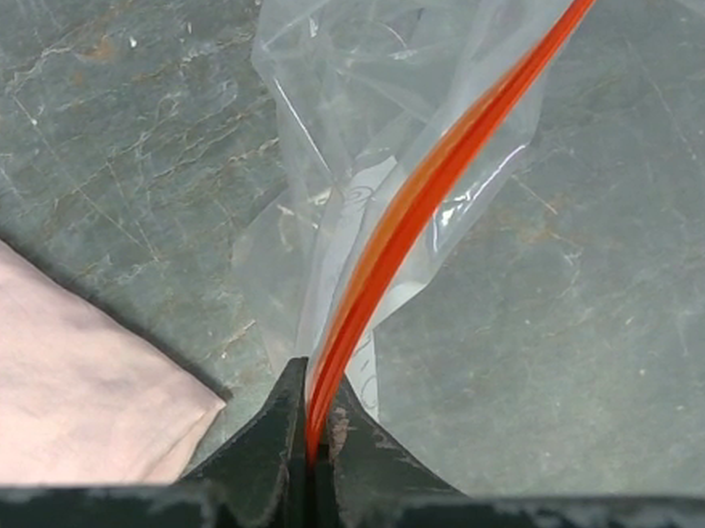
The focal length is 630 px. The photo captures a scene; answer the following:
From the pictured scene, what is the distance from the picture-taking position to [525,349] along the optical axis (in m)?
0.327

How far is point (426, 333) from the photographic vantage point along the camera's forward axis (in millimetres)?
331

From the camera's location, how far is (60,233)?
347 millimetres

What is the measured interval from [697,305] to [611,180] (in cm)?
7.6

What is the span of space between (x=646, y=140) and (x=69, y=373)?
1.047 ft

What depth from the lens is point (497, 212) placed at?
32.7 centimetres

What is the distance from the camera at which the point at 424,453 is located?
1.092 feet

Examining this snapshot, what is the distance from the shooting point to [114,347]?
0.328 meters

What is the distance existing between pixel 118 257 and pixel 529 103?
23.4 cm

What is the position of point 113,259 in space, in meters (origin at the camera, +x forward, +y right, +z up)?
(0.345, -0.134, 0.003)

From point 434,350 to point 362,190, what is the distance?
9.2 cm

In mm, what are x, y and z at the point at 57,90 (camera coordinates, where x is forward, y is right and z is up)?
(345, -165, 97)

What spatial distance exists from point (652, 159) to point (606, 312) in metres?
0.079

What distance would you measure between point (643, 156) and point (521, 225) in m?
0.068

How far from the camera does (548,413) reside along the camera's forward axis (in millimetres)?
327

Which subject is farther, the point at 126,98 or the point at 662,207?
the point at 126,98

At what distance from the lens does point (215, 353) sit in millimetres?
341

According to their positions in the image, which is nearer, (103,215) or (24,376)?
(24,376)

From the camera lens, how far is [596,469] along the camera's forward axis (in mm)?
325

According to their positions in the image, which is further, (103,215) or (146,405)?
(103,215)

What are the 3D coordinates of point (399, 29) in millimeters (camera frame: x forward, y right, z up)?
(329, 24, 121)
